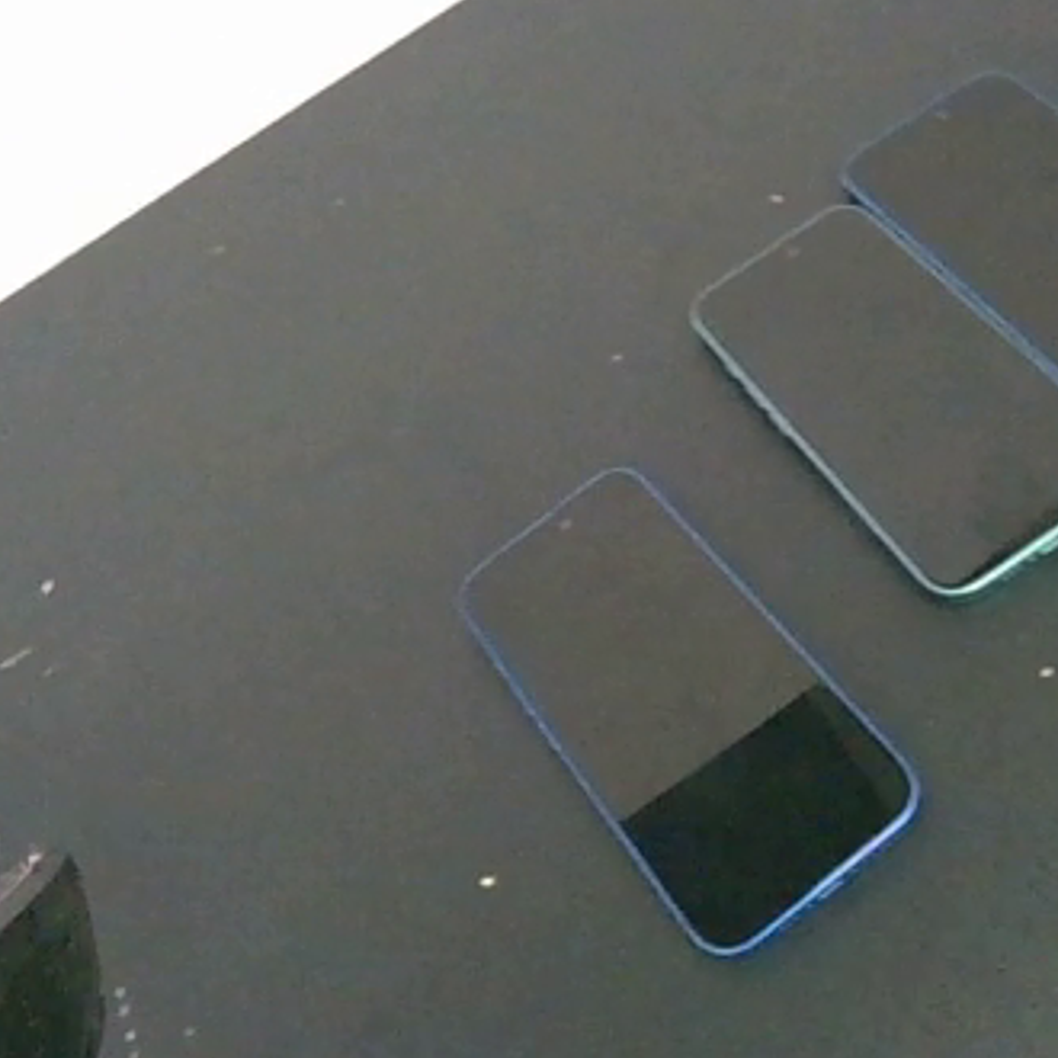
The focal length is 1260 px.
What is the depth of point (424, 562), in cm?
41.9
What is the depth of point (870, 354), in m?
0.398
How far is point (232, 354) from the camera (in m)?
0.510
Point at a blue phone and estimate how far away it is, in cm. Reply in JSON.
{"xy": [732, 771], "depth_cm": 34.4}
